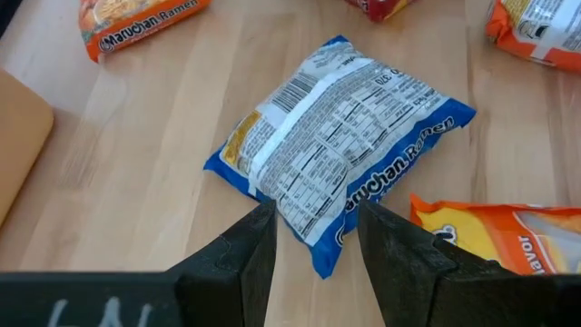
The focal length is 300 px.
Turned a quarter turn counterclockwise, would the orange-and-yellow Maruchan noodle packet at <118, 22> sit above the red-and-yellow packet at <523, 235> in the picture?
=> No.
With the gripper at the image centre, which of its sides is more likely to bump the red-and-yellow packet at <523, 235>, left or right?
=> Right.
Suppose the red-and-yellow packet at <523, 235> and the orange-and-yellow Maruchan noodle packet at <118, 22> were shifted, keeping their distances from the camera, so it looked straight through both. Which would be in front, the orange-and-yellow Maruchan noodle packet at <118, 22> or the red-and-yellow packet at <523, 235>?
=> The red-and-yellow packet.
